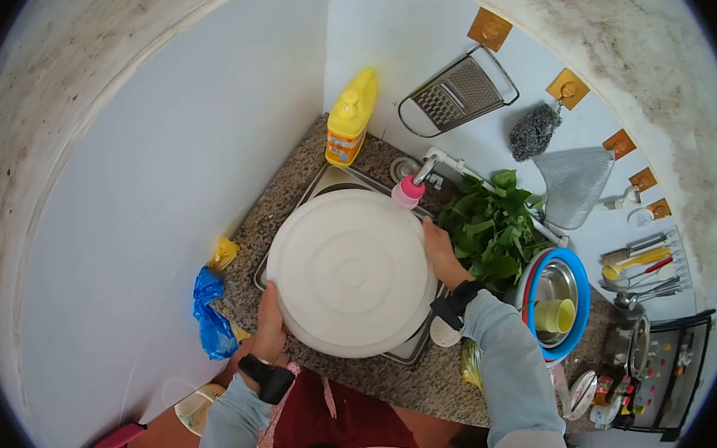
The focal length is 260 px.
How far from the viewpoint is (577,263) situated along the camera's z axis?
490mm

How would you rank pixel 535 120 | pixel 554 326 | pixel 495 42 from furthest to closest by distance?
pixel 554 326 > pixel 535 120 > pixel 495 42

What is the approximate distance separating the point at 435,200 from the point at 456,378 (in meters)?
0.46

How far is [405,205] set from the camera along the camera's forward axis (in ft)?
1.43

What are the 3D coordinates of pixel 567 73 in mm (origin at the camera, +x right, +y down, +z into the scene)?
(325, -229, 244)

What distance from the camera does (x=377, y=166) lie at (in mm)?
630

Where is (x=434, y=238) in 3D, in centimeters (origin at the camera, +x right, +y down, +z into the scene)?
(14.0, 2.7, 46.1)

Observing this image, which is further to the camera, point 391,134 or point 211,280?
point 391,134

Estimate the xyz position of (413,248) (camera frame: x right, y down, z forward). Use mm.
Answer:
(101, 46, 469)

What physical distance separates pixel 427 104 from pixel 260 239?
1.504 feet

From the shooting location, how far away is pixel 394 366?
512 millimetres

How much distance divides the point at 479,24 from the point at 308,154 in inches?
18.83

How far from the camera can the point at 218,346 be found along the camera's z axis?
51.8 centimetres

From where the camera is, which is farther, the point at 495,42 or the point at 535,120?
the point at 535,120

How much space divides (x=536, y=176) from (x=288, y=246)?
0.55 meters

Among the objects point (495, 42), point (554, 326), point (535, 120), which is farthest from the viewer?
point (554, 326)

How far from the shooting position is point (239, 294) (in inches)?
19.71

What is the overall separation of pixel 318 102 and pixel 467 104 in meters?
0.36

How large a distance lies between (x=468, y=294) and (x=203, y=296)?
52.5 centimetres

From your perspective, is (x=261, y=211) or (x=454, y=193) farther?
(x=454, y=193)

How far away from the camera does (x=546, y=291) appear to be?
1.867 ft

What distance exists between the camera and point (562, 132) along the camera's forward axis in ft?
1.06

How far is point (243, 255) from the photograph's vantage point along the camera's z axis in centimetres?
52.4
